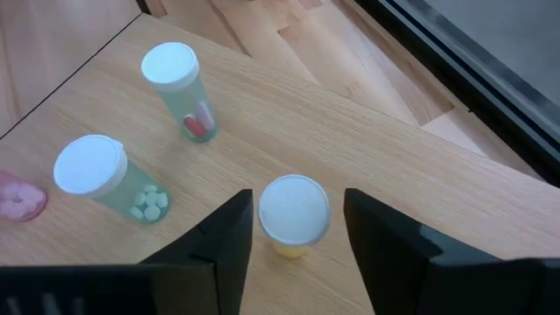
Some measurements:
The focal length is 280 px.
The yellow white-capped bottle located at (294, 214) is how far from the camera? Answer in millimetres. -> Roughly 100 mm
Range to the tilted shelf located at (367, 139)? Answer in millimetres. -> Roughly 182 mm
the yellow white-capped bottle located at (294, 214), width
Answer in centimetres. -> Roughly 2.6 cm
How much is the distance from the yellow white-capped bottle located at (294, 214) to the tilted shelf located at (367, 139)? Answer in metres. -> Roughly 0.102 m
